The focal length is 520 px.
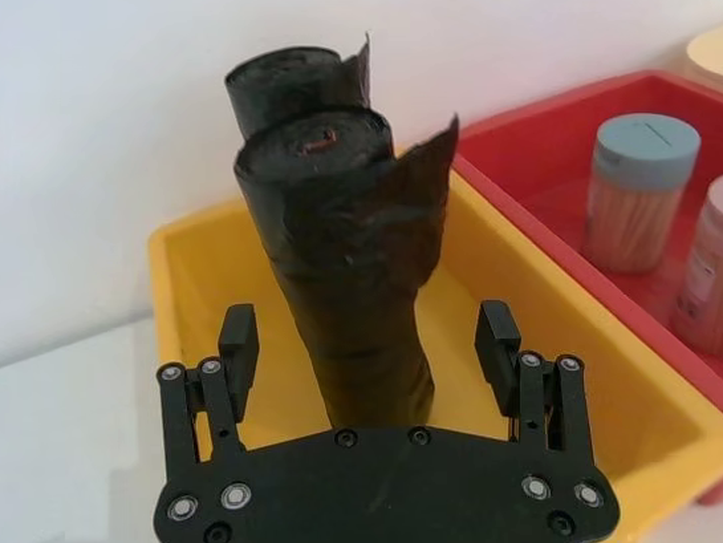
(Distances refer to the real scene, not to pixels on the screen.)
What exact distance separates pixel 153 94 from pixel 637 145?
0.300 meters

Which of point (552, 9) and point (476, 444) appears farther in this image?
point (552, 9)

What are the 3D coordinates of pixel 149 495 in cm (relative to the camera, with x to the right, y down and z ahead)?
(-11.9, 12.6, 29.2)

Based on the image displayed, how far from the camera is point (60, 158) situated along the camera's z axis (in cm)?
33.0

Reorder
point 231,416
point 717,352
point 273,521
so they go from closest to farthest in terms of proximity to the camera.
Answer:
1. point 273,521
2. point 231,416
3. point 717,352

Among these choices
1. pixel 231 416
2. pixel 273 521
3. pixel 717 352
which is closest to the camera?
pixel 273 521

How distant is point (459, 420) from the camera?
29.3cm

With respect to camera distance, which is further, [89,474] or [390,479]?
[89,474]

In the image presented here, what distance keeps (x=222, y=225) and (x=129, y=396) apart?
5.14 inches

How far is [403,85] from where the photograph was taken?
38.9 centimetres

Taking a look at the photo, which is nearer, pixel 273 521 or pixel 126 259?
pixel 273 521

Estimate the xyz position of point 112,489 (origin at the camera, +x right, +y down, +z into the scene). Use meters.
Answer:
(-0.143, 0.125, 0.298)

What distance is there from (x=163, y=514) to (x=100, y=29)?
11.50 inches

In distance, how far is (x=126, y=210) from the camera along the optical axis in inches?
14.42

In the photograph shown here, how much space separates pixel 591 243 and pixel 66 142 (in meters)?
0.355

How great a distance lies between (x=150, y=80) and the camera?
32.2cm

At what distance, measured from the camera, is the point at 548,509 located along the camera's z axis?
0.328 feet

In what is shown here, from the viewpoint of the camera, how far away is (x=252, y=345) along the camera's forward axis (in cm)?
16.6

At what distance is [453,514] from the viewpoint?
99mm

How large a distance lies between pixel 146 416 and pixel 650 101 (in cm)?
45.5

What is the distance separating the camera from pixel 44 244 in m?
0.359

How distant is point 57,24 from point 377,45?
19.7 cm

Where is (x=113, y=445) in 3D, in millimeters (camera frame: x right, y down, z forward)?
(-153, 108, 322)
